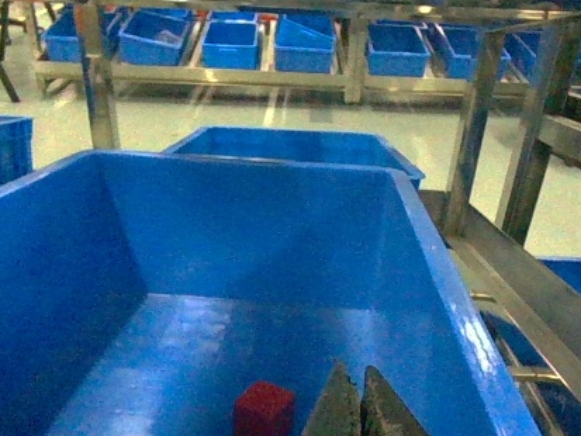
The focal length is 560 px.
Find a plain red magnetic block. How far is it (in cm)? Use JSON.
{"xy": [265, 408], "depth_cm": 42.5}
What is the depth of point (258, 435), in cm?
42.9
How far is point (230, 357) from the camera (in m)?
0.560
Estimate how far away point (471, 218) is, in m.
1.021
